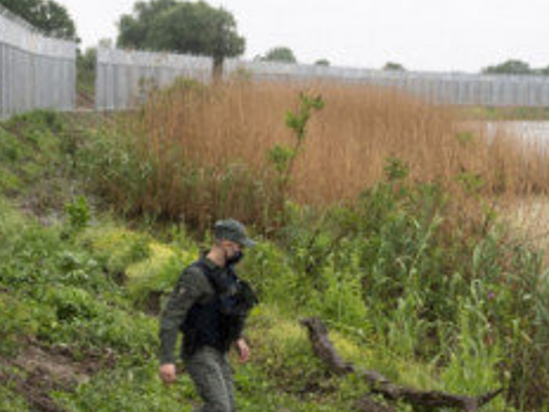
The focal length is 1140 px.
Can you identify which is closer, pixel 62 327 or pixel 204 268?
pixel 204 268

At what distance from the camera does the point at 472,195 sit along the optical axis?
1148cm

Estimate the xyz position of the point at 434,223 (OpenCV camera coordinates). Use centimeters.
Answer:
(147, 17, 1061)

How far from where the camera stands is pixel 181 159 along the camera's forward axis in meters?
15.1

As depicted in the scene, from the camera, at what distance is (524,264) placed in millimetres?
9921

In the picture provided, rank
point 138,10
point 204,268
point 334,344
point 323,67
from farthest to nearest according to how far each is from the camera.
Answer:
1. point 138,10
2. point 323,67
3. point 334,344
4. point 204,268

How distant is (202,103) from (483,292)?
8.11 meters

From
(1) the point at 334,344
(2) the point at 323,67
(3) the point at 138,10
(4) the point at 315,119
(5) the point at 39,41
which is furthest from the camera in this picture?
(3) the point at 138,10

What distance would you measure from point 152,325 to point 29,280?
1302mm

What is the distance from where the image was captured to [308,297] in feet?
33.0

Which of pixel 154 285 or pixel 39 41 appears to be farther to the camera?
pixel 39 41

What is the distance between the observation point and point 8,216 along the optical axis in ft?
39.4

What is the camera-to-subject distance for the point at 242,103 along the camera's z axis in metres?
16.8

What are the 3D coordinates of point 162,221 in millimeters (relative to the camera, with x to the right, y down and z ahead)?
(-1487, 206, 15047)

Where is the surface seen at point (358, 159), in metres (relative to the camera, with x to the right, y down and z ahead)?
(0.99, -0.54, 13.60)

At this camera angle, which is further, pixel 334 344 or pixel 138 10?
pixel 138 10

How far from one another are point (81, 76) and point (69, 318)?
52.2 meters

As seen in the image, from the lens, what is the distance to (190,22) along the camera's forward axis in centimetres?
7140

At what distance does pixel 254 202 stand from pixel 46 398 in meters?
7.56

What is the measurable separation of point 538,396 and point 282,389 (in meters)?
2.00

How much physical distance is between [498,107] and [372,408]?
32.1 ft

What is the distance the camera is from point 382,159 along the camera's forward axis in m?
13.1

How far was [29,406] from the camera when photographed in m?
6.24
